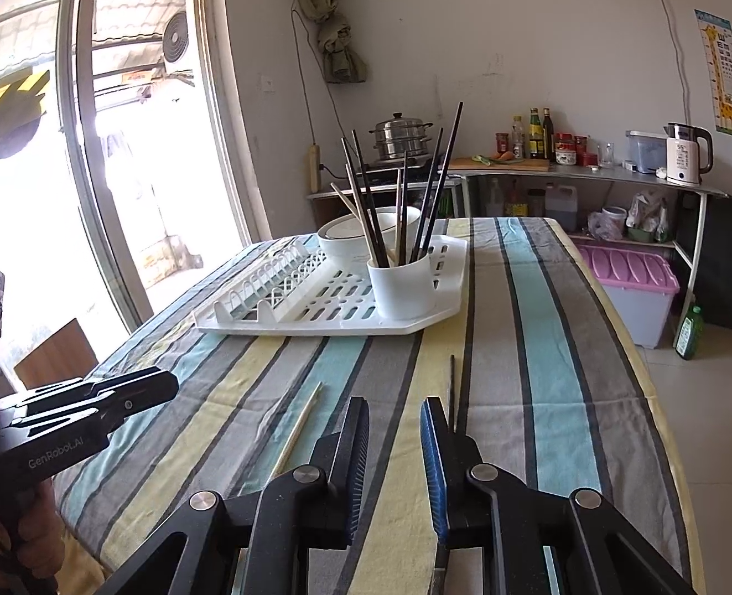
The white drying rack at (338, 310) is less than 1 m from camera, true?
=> yes
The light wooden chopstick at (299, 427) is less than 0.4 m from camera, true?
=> yes
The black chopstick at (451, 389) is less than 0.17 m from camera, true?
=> no
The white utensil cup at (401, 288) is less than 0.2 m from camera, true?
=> no
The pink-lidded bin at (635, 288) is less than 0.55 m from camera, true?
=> no
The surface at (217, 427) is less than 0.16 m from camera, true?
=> no
